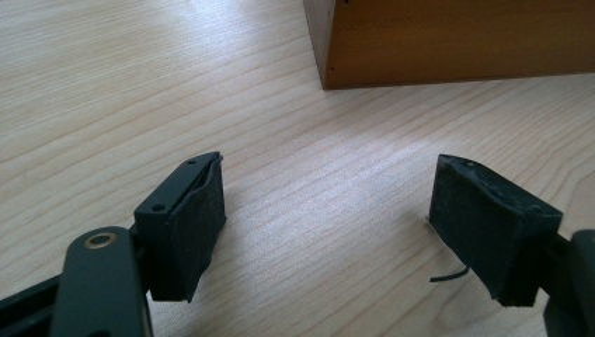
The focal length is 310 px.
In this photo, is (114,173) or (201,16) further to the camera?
(201,16)

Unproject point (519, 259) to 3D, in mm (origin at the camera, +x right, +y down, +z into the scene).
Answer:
(47, 19, 64)

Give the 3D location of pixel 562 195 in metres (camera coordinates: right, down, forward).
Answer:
(0.098, 0.010, 0.112)

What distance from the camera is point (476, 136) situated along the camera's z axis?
12.3 cm

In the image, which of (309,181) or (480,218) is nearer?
(480,218)

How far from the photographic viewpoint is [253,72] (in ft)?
0.444

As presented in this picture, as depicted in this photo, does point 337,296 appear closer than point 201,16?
Yes

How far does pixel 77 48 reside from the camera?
5.46 inches

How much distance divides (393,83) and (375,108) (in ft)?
0.051

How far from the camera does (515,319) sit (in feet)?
0.300

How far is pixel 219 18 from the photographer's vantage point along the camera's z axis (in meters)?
0.151

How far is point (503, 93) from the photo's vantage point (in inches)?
5.29

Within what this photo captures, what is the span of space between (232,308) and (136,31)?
0.134 m

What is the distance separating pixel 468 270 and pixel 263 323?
0.067m

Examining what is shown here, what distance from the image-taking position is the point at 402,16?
102mm

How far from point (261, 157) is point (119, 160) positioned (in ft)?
0.173

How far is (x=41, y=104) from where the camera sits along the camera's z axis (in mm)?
123

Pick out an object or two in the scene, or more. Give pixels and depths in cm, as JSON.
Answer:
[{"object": "box", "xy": [448, 42], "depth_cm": 11.5}]
